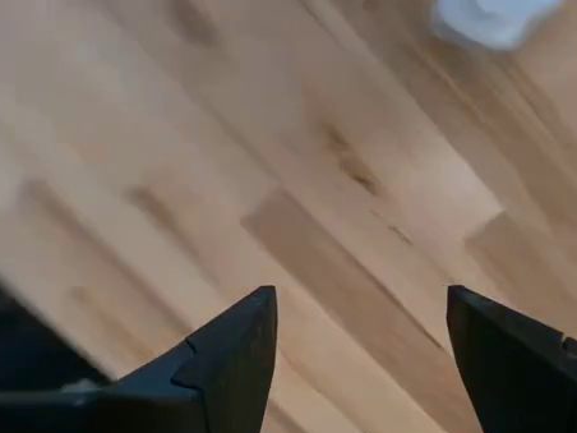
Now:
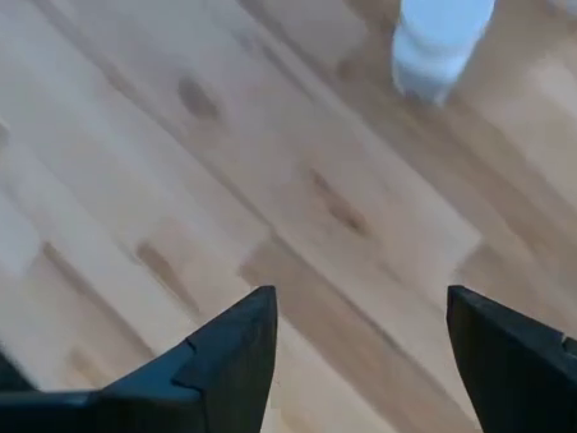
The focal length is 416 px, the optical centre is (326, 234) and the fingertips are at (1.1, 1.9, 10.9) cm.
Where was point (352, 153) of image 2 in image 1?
[371, 105]
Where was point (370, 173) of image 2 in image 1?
[389, 128]
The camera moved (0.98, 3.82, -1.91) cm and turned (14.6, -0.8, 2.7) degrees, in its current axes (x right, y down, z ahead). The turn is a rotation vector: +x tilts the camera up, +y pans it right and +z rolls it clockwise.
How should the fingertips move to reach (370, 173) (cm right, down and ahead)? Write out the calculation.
Match in image 1: (389, 128)
Lens distortion: small
With the camera's turn undone = (389, 128) rotated by (-14.6, 0.8, -2.7) degrees = (390, 233)
Disparity in y = 233 - 173 = 60 px
Pixels from centre = 233 - 234 = -1 px
Depth = (focal length · move down - pixels from centre · move ahead) / disparity = (416 · 3.82 - (-1) · (-1.91)) / 60 = (1589.12 - 1.91) / 60 = 1587.21 / 60 = 26.5 cm
Right of the camera = (x - centre x) · depth / focal length = (370 - 326) · 26.5 / 416 = 2.8 cm
Down from the camera = (y - centre y) · depth / focal length = (173 - 234) · 26.5 / 416 = -3.9 cm
From the fingertips = (right, down, depth) - fingertips = (2.8, -3.9, 26.5) - (1.1, 1.9, 10.9) = (1.7, -5.8, 15.6) cm
If I closed now, would that point be between the fingertips? no
